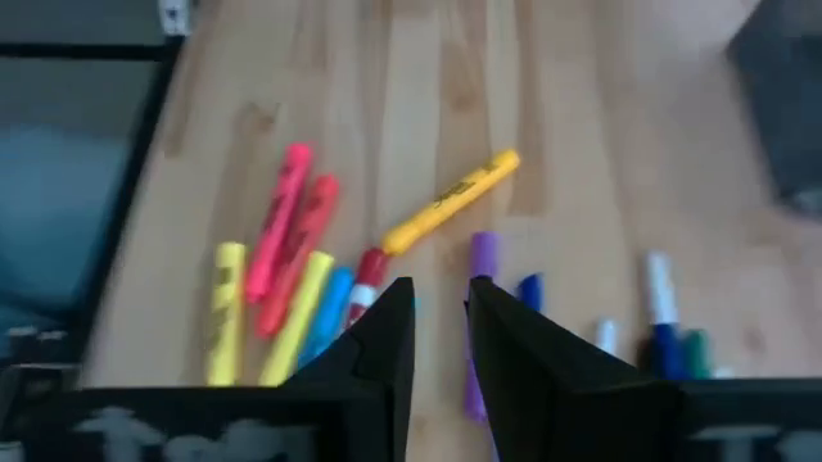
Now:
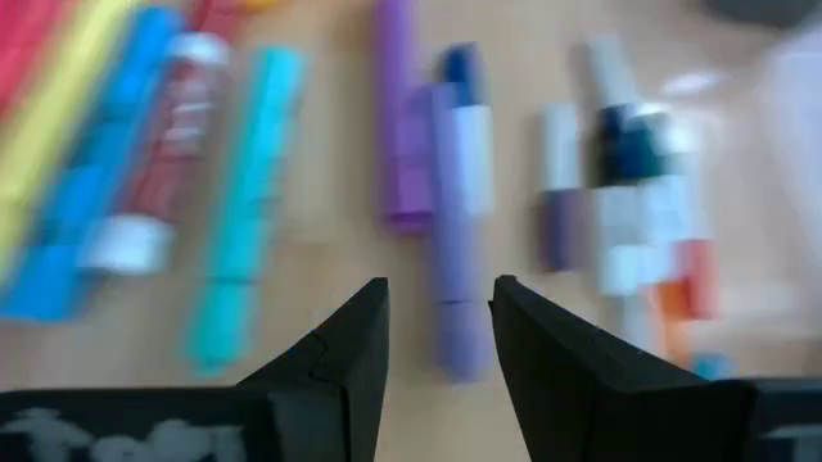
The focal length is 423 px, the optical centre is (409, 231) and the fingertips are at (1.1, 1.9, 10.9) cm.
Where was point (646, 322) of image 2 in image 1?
out of view
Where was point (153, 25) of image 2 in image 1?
[340, 282]
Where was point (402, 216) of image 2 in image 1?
[473, 402]
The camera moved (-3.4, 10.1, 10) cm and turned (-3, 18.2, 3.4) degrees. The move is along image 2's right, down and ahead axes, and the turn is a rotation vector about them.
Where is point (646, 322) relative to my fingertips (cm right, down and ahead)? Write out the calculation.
Same point in image 1: out of view, so can't triangulate
Depth by eye ≈ 18.0 cm
Right of the camera = (x - centre x) · depth / focal length = (646 - 409) · 18.0 / 423 = 10.1 cm
Down from the camera = (y - centre y) · depth / focal length = (322 - 231) · 18.0 / 423 = 3.9 cm
Offset = (right, down, depth) - fingertips = (10.1, 3.9, 18.0) - (1.1, 1.9, 10.9) = (9.0, 2.0, 7.1) cm
If I closed now, would that point be between the fingertips? no
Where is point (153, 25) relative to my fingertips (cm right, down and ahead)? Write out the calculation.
Same point in image 1: (340, 282)
Lens distortion: small
With the camera's turn undone = (340, 282) rotated by (3, -18.2, -3.4) degrees = (193, 273)
Parallax in y = 273 - 25 = 248 px
Pixels from centre = 273 - 231 = 42 px
Depth = (focal length · move down - pixels from centre · move ahead) / parallax = (423 · 10.1 - 42 · 10) / 248 = (4272.3 - 420) / 248 = 3852.3 / 248 = 15.5 cm
Right of the camera ≈ -9.5 cm
Down from the camera ≈ -7.7 cm
Offset = (right, down, depth) - fingertips = (-9.5, -7.7, 15.5) - (1.1, 1.9, 10.9) = (-10.6, -9.6, 4.6) cm
If I closed now, would that point be between the fingertips? no
